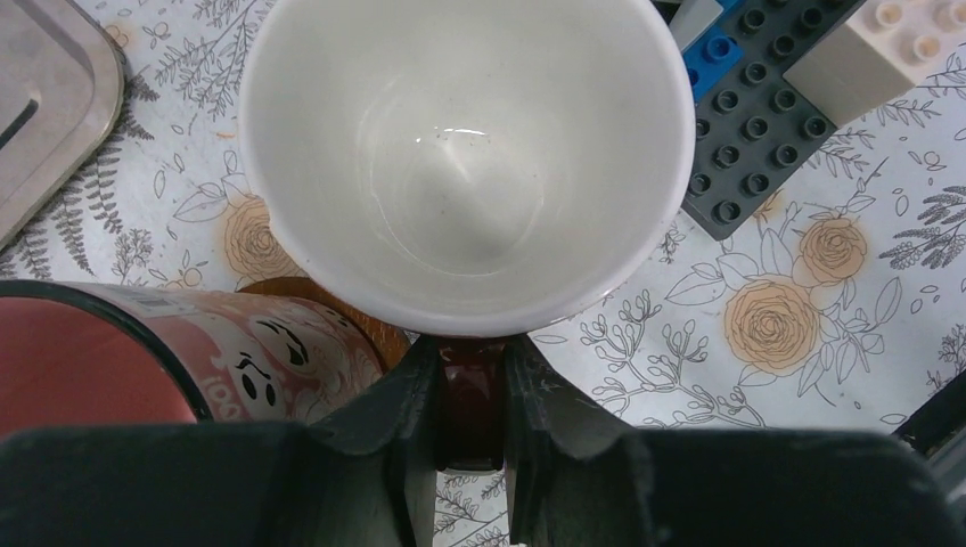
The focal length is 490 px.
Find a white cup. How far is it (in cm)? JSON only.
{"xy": [467, 128], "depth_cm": 16.5}
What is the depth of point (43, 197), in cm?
22.0
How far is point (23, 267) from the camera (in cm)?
22.1
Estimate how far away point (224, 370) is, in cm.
9.9
